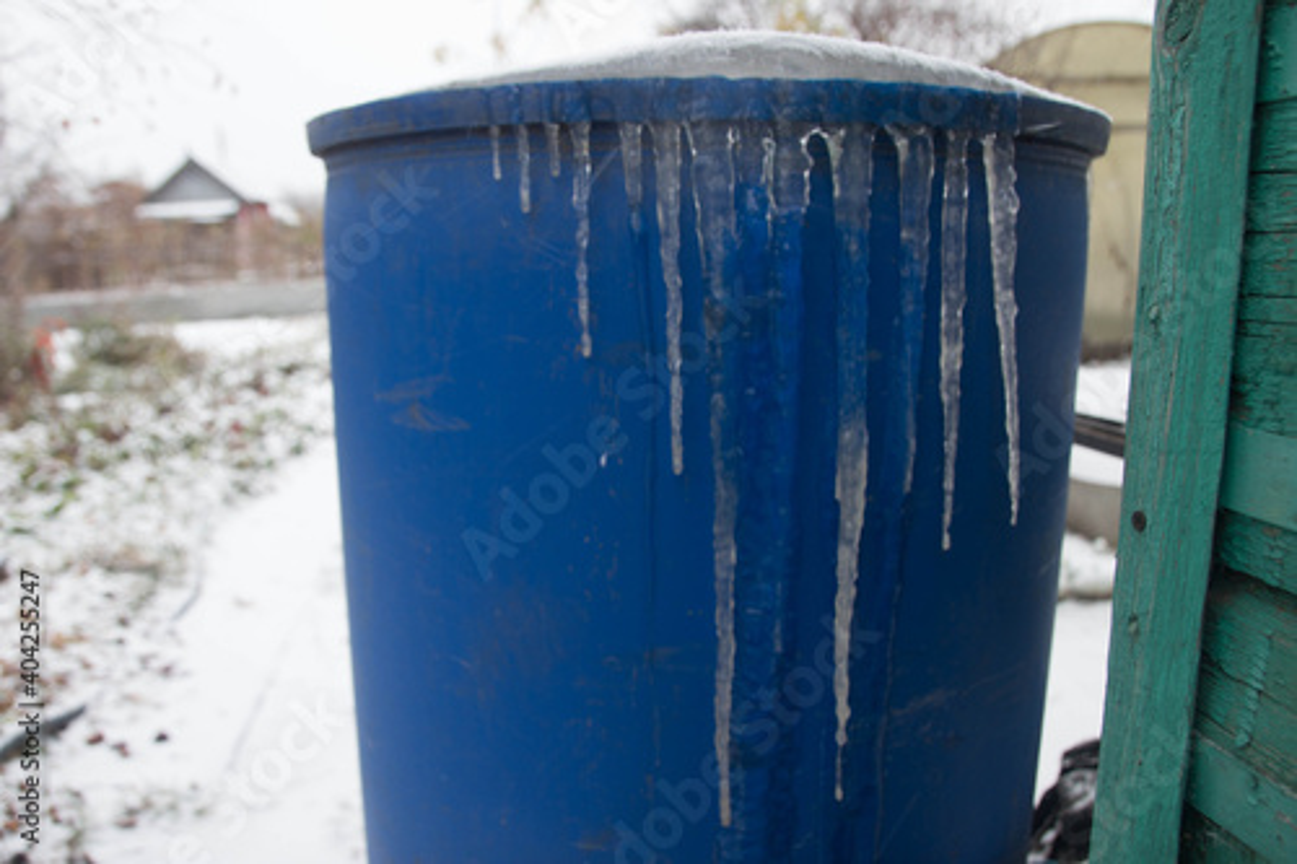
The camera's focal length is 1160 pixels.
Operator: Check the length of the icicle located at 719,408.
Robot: My estimate is 50.6 cm.
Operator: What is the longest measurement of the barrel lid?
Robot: around 58.7 cm
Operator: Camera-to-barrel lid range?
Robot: Somewhere near 81.8 cm.
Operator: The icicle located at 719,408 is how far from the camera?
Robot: The depth is 85.7 cm.
